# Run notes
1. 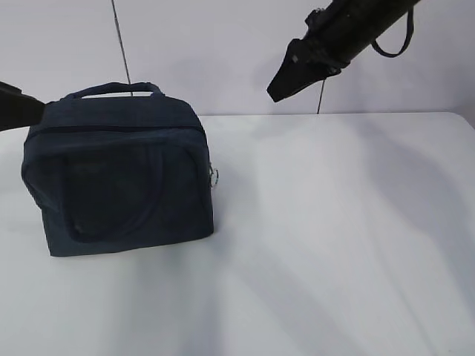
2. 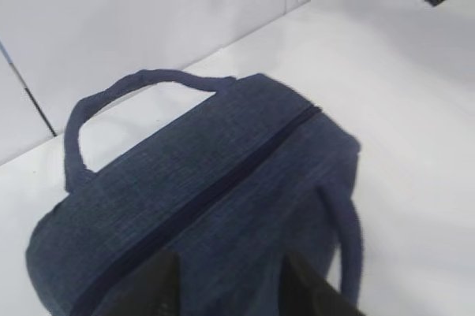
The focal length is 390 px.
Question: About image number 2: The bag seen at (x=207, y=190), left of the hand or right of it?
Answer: left

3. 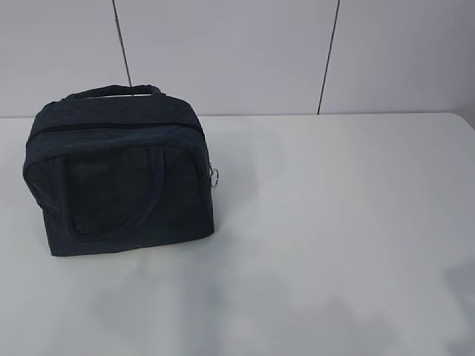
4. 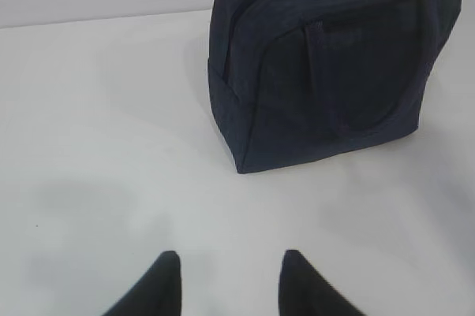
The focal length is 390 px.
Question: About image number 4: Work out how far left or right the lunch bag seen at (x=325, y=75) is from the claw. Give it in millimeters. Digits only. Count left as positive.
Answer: -88

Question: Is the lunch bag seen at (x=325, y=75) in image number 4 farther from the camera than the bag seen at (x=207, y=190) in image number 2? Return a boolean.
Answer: true

